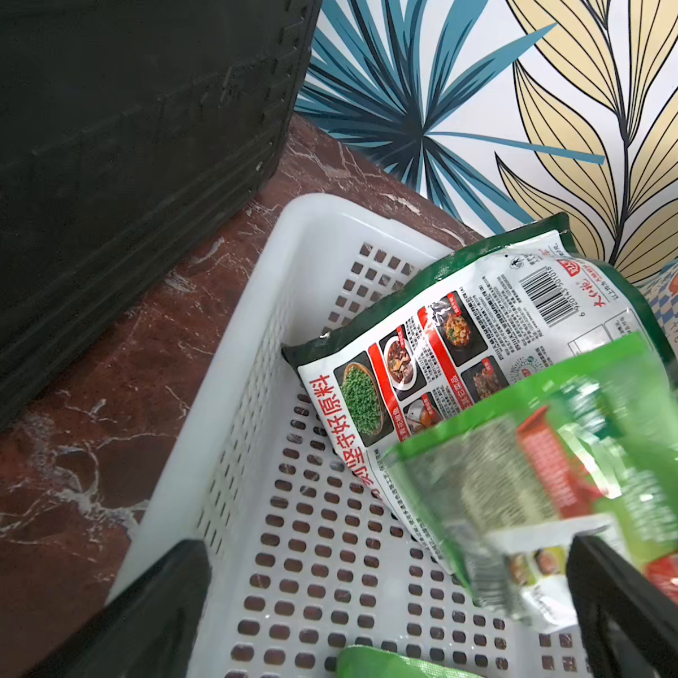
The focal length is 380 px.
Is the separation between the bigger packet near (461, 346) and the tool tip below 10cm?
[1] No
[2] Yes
[1] No
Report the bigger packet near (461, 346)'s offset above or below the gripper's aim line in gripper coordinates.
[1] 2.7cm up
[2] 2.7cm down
[2] 2.7cm down
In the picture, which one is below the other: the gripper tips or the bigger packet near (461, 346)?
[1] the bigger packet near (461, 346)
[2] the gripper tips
[2] the gripper tips
